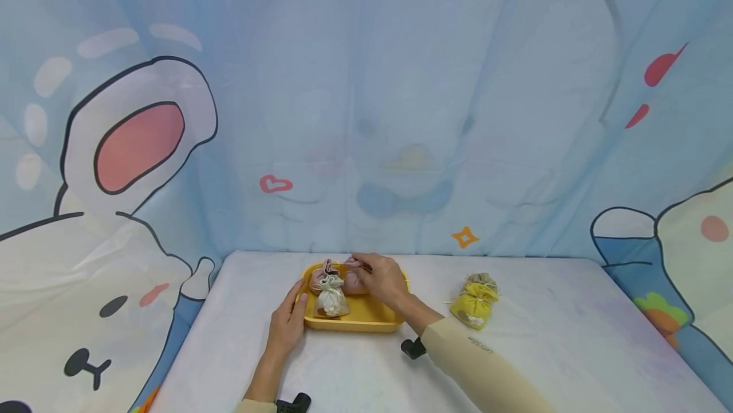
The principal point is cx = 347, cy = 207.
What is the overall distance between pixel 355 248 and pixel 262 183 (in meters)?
0.328

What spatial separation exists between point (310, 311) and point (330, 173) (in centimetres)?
34.9

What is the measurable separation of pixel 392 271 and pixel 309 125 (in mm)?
348

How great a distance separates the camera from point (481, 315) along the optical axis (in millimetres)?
576

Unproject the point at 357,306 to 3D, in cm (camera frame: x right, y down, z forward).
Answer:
(2.4, 25.3, 64.6)

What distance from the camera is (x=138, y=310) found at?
0.480 metres

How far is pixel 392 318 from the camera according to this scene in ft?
2.071

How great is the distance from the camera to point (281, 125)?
1.679ft

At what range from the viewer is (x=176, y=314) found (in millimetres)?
571

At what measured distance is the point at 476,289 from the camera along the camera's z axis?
59.0 centimetres

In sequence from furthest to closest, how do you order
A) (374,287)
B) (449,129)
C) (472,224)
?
(472,224)
(374,287)
(449,129)

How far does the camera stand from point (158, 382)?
1.641ft

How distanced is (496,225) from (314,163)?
46.3 cm

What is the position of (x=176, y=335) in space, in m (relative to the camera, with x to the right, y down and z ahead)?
(-0.342, 0.286, 0.564)

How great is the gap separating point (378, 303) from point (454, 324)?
21.6 centimetres

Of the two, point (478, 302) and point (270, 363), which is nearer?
point (270, 363)

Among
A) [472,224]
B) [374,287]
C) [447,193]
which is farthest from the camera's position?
[472,224]

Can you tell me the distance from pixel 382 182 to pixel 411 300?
0.868ft

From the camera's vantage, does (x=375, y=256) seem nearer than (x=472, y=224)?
Yes

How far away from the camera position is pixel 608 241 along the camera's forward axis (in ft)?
2.404

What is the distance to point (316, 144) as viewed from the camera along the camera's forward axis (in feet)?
1.767

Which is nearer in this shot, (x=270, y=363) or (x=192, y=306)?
(x=270, y=363)

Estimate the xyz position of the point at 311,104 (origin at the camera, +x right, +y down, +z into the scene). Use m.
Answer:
(-0.061, -0.194, 0.482)
